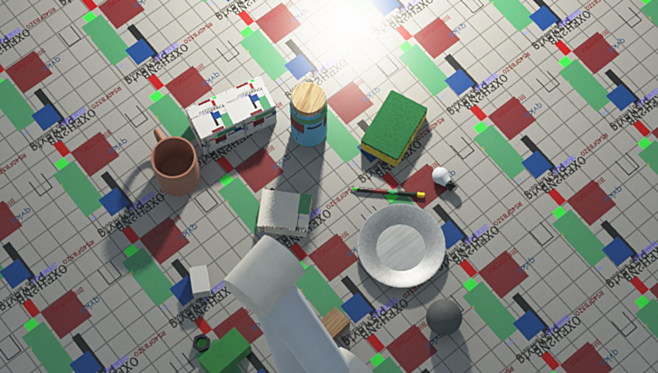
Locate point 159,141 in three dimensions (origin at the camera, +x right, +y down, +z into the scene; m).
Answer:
(-0.282, -0.076, 2.089)

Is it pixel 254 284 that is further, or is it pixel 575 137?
pixel 575 137

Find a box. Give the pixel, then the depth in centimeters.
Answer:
[232, 115], 210.8 centimeters

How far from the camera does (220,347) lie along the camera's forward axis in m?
2.00

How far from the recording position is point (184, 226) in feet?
6.93

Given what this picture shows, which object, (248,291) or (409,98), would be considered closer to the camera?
(248,291)

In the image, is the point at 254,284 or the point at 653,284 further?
the point at 653,284

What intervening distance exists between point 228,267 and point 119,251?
7.25 inches

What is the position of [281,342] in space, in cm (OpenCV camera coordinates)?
(-6.2, 20.1, 162.1)

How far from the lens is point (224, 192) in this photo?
7.001 ft

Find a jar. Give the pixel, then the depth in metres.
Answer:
[308, 114], 2.034 metres

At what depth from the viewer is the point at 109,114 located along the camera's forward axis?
7.163 ft

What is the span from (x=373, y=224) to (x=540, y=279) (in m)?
0.29

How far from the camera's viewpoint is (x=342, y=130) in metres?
2.17

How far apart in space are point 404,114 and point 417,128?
35 millimetres

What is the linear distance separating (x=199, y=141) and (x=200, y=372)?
1.280 feet

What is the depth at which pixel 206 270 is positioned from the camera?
80.94 inches

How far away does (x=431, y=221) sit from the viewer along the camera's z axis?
82.68 inches

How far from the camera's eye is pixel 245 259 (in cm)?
145.8
